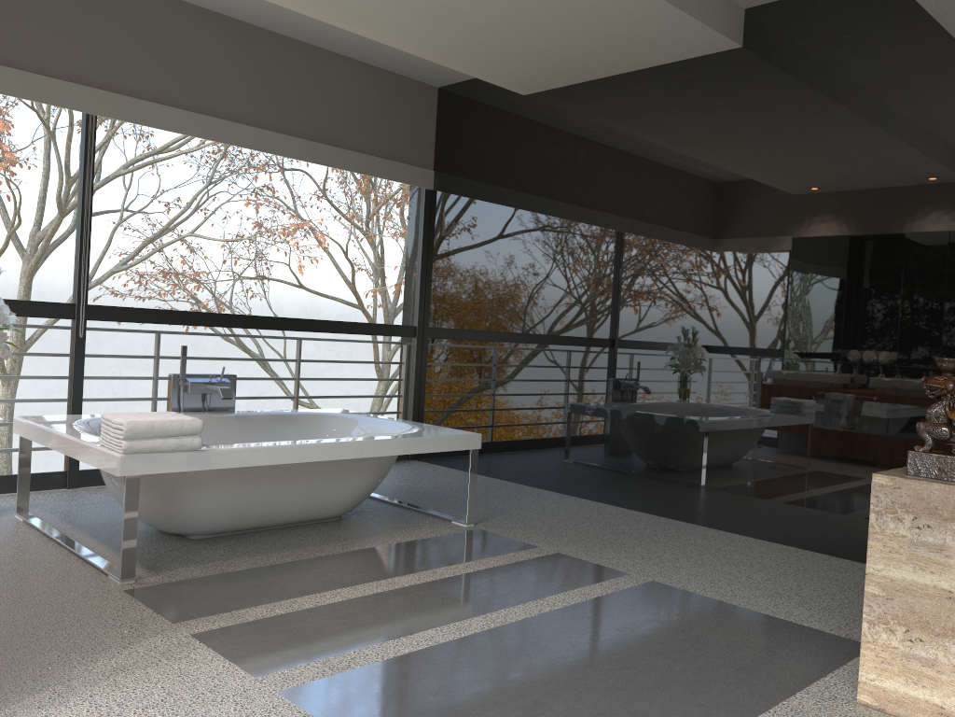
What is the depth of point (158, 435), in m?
3.29
